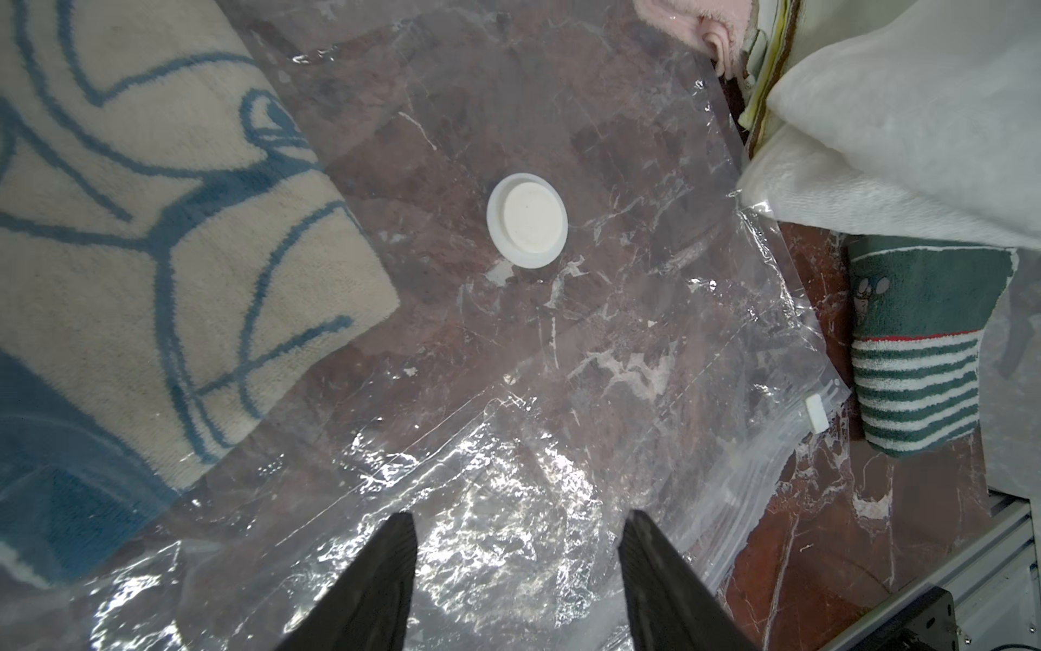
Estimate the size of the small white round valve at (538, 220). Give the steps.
Physical span ≈ 4.9 cm
Opposite edges: (487, 220), (567, 220)
Span in pixels = 567 - 487 = 80 px
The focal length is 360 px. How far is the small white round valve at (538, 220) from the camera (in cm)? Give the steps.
Distance = focal length × physical span / span in pixels = 360 × 4.9 / 80 = 22.1 cm
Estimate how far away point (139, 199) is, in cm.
13.1
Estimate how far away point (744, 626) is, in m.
0.286
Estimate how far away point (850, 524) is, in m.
0.335
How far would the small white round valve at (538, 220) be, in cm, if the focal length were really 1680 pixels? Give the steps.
Distance = focal length × physical span / span in pixels = 1680 × 4.9 / 80 = 102.9 cm
